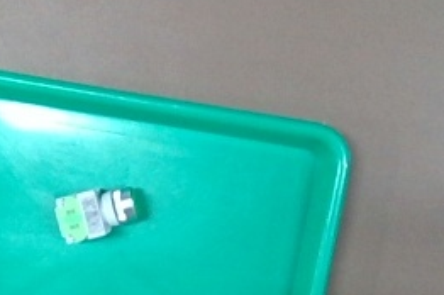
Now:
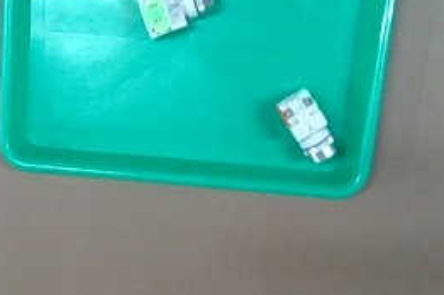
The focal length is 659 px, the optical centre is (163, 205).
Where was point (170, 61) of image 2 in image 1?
[90, 266]
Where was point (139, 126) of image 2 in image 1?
out of view
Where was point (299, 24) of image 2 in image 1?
[232, 241]
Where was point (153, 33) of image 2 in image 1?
[69, 238]
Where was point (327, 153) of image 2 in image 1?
out of view
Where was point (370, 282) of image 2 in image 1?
out of view
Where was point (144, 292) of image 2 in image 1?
out of view
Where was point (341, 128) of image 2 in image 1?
out of view
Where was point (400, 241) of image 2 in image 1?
out of view
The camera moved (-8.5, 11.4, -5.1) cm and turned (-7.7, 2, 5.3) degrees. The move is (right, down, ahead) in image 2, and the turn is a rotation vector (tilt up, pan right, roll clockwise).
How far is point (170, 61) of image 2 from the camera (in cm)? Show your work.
In image 1: (90, 266)
Lens distortion: small
Without the rotation = (90, 266) rotated by (7.7, -2, -5.3) degrees = (69, 185)
Shift in y = 185 - 61 = 124 px
Pixels from centre = 185 - 205 = -20 px
Depth = (focal length · move down - pixels from centre · move ahead) / shift = (659 · 11.4 - (-20) · (-5.1)) / 124 = (7512.6 - 102) / 124 = 7410.6 / 124 = 59.8 cm
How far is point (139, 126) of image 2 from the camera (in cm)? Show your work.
In image 1: out of view, so can't triangulate
Depth by eye ≈ 61.4 cm
